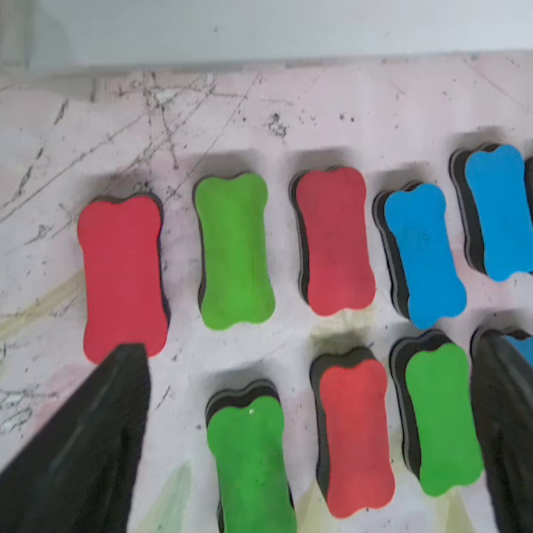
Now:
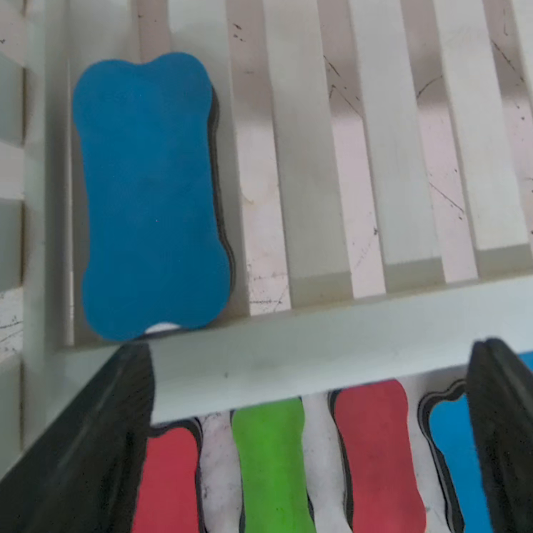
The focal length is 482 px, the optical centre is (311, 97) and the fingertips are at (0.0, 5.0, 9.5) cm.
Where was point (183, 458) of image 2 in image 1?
[146, 225]
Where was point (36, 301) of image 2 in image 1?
out of view
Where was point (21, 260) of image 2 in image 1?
out of view
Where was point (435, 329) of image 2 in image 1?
[425, 17]
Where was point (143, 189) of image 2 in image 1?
out of view
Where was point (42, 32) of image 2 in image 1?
out of view
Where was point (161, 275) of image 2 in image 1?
out of view
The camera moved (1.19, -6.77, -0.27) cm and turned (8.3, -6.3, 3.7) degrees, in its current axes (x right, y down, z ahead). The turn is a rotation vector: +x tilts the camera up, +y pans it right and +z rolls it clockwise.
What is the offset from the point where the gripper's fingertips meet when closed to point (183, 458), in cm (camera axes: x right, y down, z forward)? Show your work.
Same point in image 1: (146, 225)
Lens distortion: small, but non-square pixels can throw off triangulation
Estimated depth ≈ 23.2 cm
Right of the camera ≈ -6.2 cm
Down from the camera ≈ 16.3 cm
Offset = (right, down, depth) − fingertips = (-6.2, 16.3, 23.2) − (0.0, 5.0, 9.5) = (-6.2, 11.3, 13.7) cm
Between the fingers? no
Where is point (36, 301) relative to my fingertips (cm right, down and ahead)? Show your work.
Same point in image 1: out of view, so can't triangulate
Estimated depth ≈ 12.4 cm
Right of the camera ≈ -7.1 cm
Down from the camera ≈ 4.9 cm
Offset = (right, down, depth) − fingertips = (-7.1, 4.9, 12.4) − (0.0, 5.0, 9.5) = (-7.1, -0.1, 2.9) cm
Between the fingers? no
